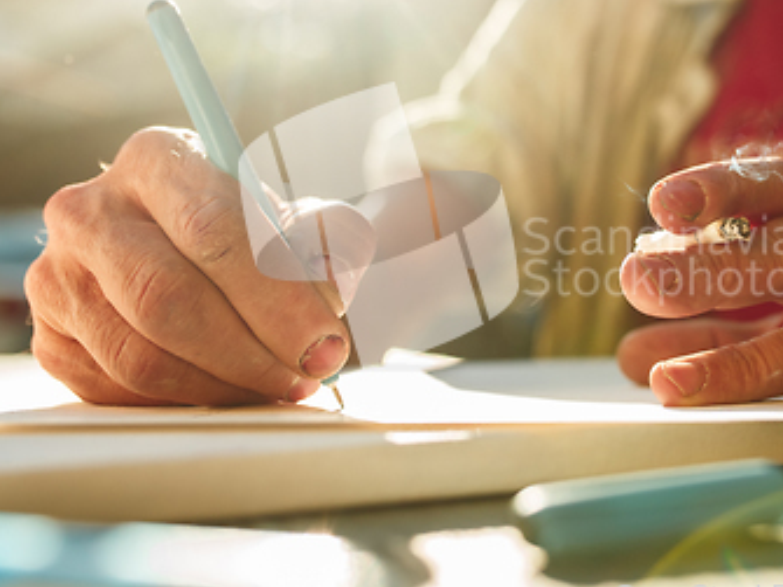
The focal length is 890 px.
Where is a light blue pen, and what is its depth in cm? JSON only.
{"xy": [209, 115], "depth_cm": 26.3}
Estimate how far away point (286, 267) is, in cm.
25.2
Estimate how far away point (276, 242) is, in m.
0.256
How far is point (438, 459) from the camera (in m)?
0.195
